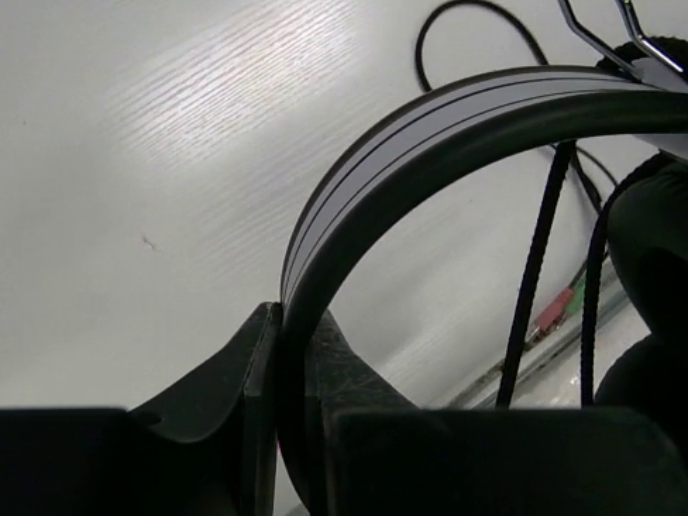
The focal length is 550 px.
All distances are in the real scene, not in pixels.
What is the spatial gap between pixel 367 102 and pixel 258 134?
7.6 centimetres

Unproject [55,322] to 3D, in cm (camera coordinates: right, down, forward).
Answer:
(-17.0, 3.8, 31.5)

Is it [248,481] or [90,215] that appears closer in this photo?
[248,481]

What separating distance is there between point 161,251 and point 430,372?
0.626 feet

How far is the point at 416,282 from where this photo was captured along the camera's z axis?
37.1 cm

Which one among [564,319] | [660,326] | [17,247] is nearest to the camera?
[660,326]

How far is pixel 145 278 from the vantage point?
329 mm

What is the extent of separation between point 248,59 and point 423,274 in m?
0.180

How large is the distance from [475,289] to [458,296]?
0.013 m

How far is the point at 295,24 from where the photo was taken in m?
0.358

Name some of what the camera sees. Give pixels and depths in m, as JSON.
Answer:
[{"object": "table", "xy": [241, 51], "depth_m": 0.349}]

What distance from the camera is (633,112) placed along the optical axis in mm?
101

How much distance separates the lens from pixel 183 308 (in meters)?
0.333

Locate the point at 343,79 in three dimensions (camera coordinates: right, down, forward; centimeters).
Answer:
(-0.1, -11.8, 36.5)

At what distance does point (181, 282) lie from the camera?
1.095 ft

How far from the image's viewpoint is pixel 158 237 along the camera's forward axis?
33.2cm

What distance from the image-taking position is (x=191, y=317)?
0.334 m

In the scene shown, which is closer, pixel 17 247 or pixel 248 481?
pixel 248 481
